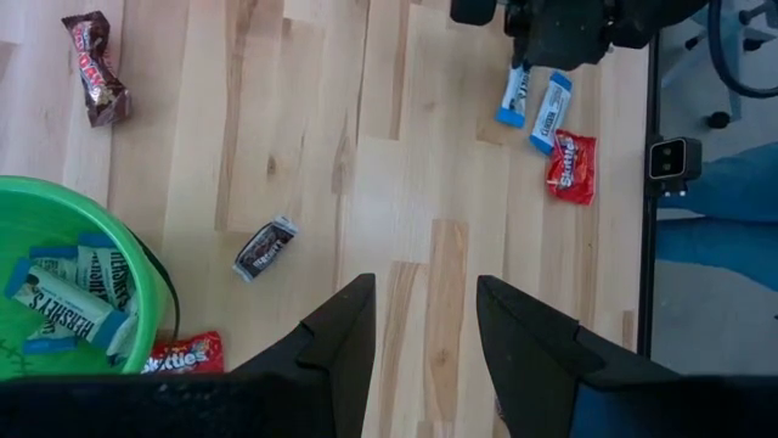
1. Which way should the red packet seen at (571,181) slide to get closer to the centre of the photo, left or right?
left
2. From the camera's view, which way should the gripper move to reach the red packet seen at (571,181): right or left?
right
